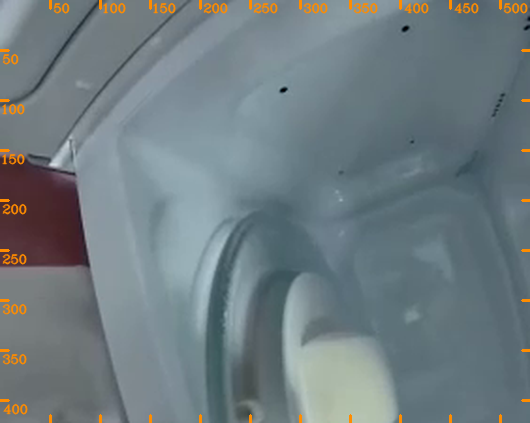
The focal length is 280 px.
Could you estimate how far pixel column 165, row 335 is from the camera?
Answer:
8.0cm.
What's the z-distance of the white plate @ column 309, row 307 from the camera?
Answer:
15.5cm or so.
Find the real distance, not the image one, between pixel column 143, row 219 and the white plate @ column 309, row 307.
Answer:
10.4cm or so.
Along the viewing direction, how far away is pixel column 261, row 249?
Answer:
I'd estimate 16.4cm.
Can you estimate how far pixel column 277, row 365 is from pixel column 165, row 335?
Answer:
The distance is about 5.7cm.
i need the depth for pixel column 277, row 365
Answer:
Roughly 11.2cm from the viewpoint.
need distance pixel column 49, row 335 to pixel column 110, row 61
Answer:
Close to 10.0cm.
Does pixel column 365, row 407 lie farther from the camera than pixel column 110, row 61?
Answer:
Yes
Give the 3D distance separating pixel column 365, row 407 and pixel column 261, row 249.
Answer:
They're about 10.3cm apart.
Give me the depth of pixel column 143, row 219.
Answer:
Looks like 9.7cm.
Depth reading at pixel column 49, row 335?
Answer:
Roughly 8.3cm.
